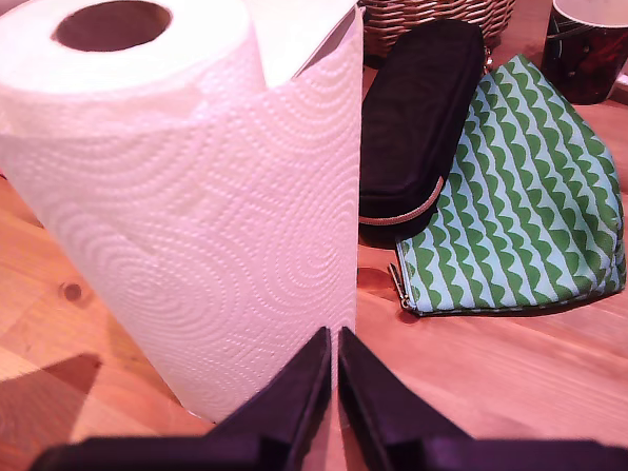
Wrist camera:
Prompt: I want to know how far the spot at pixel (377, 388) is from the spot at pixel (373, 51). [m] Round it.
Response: approx. 0.45 meters

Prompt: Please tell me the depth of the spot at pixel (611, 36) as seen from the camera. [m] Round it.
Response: approx. 0.37 meters

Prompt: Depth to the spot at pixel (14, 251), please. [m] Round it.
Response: approx. 0.37 meters

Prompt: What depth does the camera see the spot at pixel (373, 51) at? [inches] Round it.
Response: approx. 19 inches

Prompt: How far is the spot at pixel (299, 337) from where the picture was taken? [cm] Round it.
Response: approx. 21 centimeters

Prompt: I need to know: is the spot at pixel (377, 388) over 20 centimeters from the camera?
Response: no

